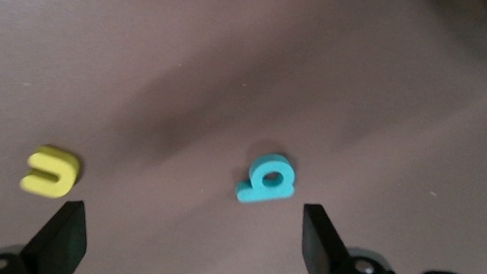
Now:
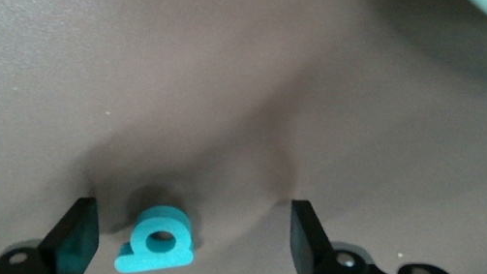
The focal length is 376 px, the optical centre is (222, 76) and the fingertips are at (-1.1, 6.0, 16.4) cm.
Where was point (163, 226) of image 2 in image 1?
[276, 168]
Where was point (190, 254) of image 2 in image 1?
[292, 188]
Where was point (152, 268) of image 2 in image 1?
[264, 198]
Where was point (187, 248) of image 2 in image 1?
[290, 184]
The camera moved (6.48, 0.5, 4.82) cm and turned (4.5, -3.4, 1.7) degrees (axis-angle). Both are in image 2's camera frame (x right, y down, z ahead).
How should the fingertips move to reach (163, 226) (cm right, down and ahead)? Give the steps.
Match in image 1: (276, 168)
Lens distortion: small
Without the rotation = (276, 168) rotated by (-4.5, 3.4, -1.7) degrees = (304, 199)
Disparity in x = 304 - 163 = 141 px
Pixels from centre = 304 - 222 = 82 px
Depth = (focal length * move right - pixels from centre * move ahead) / disparity = (376 * 6.48 - 82 * 4.82) / 141 = (2436.48 - 395.24) / 141 = 2041.24 / 141 = 14.5 cm
Right of the camera = (x - centre x) * depth / focal length = (163 - 222) * 14.5 / 376 = -2.3 cm
Down from the camera = (y - centre y) * depth / focal length = (226 - 76) * 14.5 / 376 = 5.8 cm
From the fingertips = (right, down, depth) - fingertips = (-2.3, 5.8, 14.5) - (-1.1, 6.0, 16.4) = (-1.2, -0.2, -1.9) cm
Between the fingers? yes
